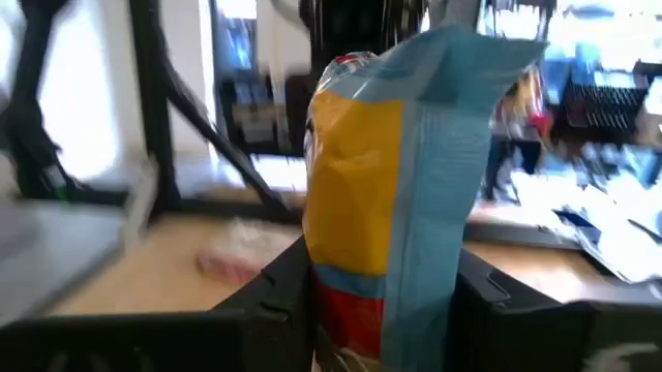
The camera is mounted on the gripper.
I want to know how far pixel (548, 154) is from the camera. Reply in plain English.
Estimated at 2.35 metres.
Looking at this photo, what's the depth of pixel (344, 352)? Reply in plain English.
0.08 metres, roughly.
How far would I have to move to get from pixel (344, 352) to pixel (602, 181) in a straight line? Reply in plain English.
Approximately 3.61 metres.
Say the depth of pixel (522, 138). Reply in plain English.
Depth: 2.18 metres.
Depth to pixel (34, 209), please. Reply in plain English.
I'd say 0.59 metres.
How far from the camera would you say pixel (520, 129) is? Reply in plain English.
The depth is 2.21 metres.
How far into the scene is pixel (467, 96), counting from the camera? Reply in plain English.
It's about 0.06 metres away.
